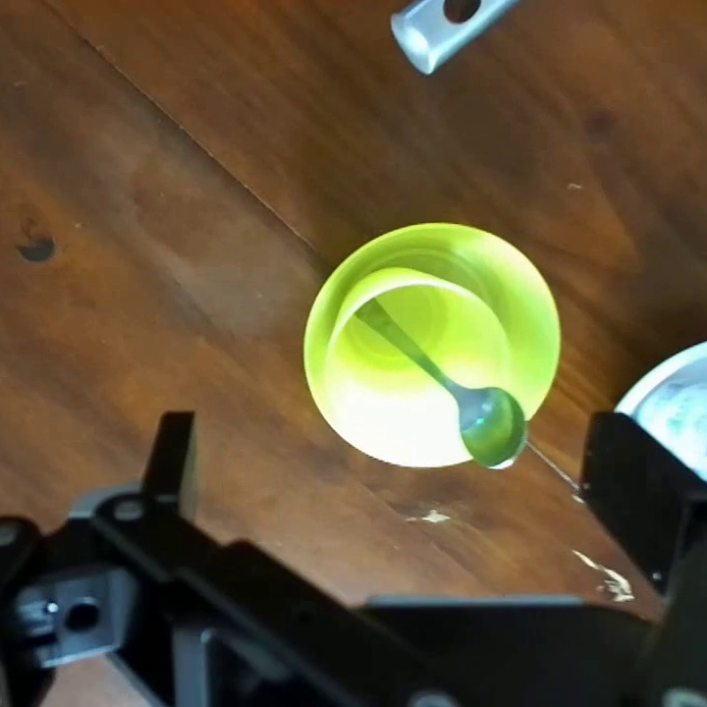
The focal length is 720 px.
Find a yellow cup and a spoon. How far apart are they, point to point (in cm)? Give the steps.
Yellow cup: pixel (461, 288), depth ≈ 31.0 cm
Spoon: pixel (491, 415), depth ≈ 28.9 cm
Difference across the image ≈ 5.4 cm
Depth difference = 31.0 − 28.9 = 2.1 cm
Straight-line distance = √(difference across the image² + depth difference²) = √(5.4² + 2.1²) = 5.8 cm
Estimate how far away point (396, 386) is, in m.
0.360
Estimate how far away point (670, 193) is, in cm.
36.2
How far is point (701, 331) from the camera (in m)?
0.383
